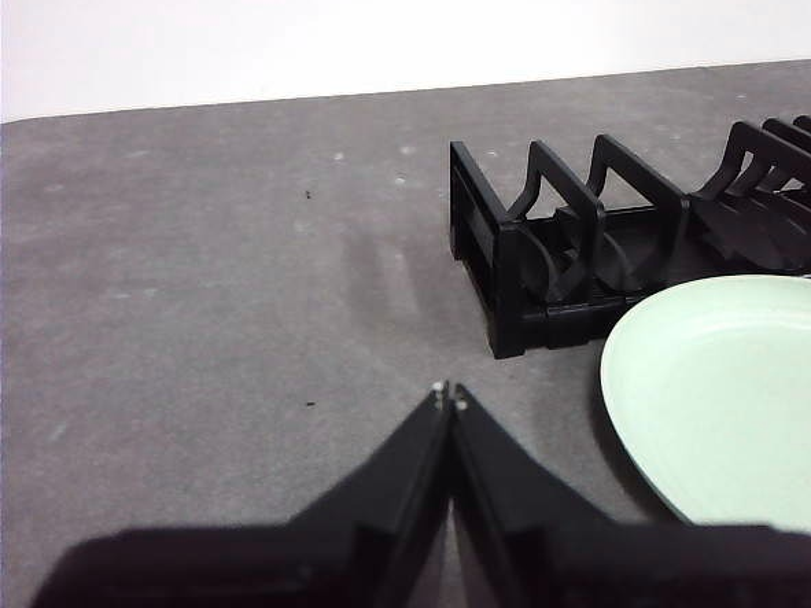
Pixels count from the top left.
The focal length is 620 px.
Measured along the approach axis, the fingertips are short of the green plate at (762, 404) by 0.14m.
Laterally, the green plate at (762, 404) lies away from the gripper tips by 0.15m to the right.
